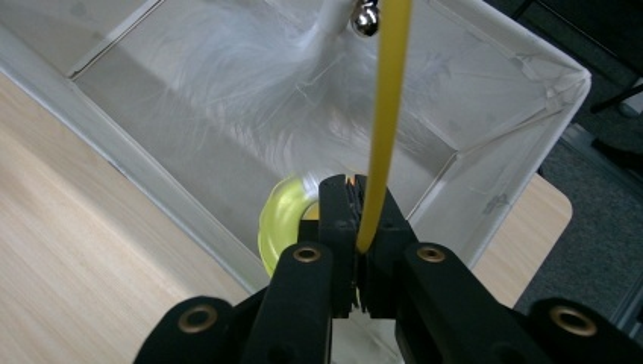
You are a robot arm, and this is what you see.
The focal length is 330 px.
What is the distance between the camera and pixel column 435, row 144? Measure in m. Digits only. 0.43
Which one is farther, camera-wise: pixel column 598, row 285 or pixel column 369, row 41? pixel column 598, row 285
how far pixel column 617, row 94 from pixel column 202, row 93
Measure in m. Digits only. 1.43
